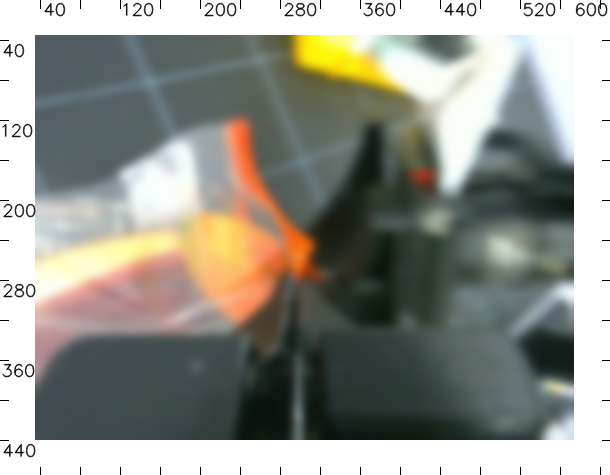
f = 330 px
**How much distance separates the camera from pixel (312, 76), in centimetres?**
34.7

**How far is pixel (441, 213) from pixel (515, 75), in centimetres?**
53.4

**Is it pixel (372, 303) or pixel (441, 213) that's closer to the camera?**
pixel (441, 213)

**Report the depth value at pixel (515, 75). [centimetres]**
49.7

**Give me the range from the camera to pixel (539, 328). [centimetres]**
43.5

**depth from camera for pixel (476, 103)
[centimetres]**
11.0

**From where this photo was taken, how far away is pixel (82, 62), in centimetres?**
26.0

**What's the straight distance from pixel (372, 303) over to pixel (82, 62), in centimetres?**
29.1

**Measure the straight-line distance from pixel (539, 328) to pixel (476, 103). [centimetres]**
44.4

